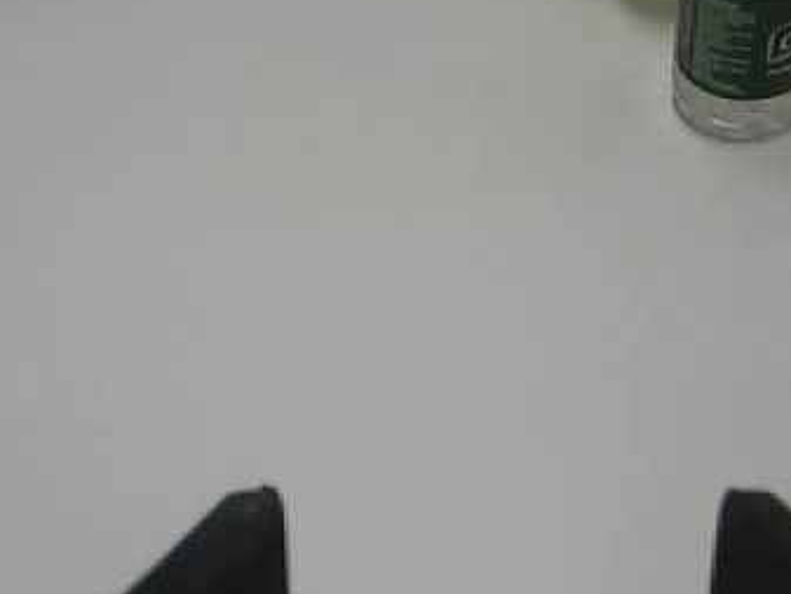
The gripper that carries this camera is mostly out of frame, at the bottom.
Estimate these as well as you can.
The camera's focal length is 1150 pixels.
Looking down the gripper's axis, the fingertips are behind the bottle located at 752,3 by 35.3 cm.
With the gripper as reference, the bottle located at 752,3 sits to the right.
